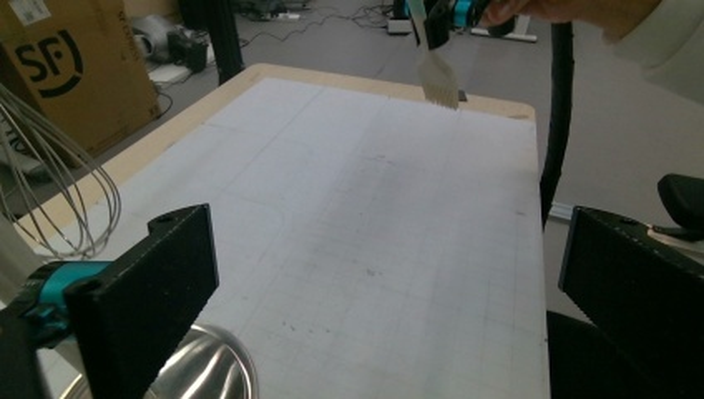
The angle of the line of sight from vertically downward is 48°.
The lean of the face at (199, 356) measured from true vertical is 83°.
